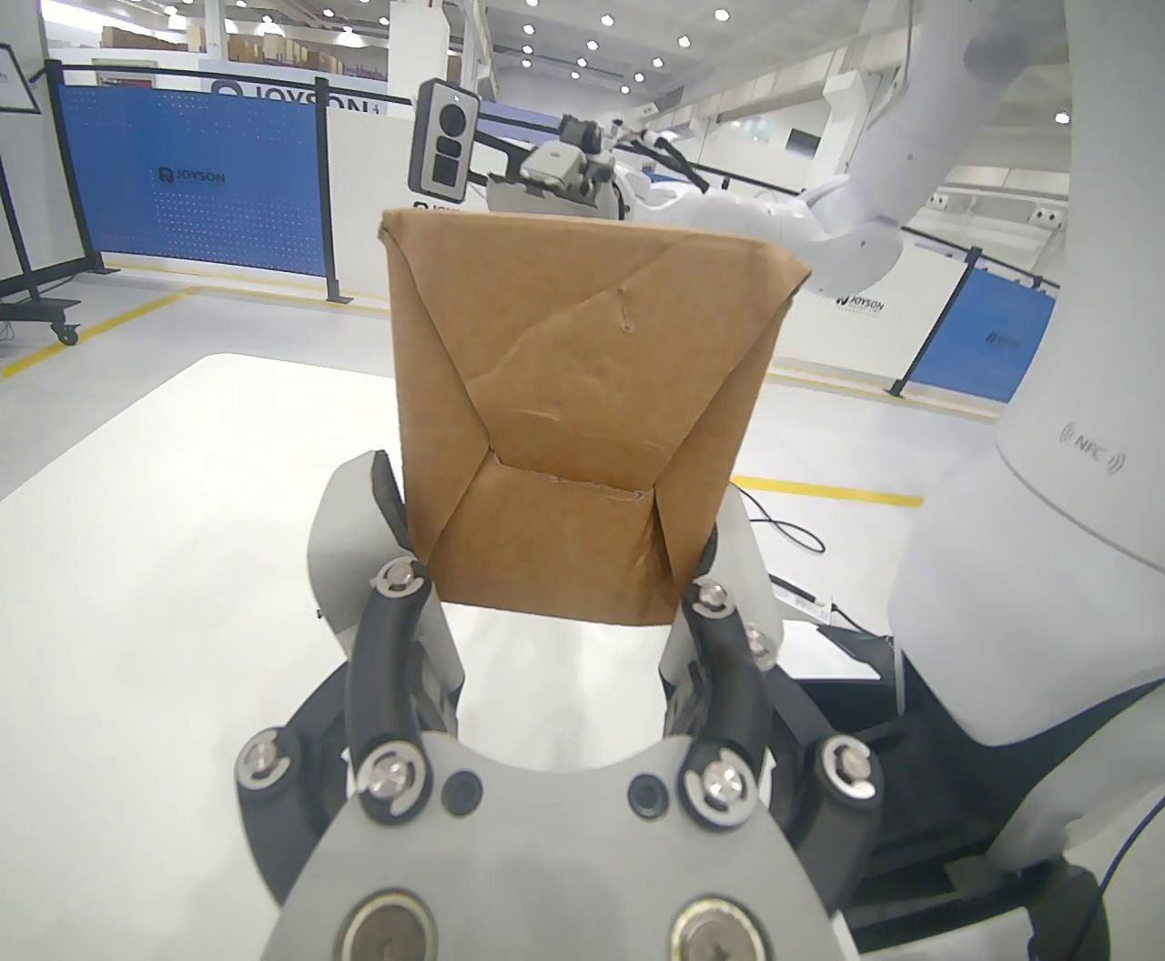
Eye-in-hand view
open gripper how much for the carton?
Approximately 0.074 meters
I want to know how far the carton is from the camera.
Approximately 0.086 meters
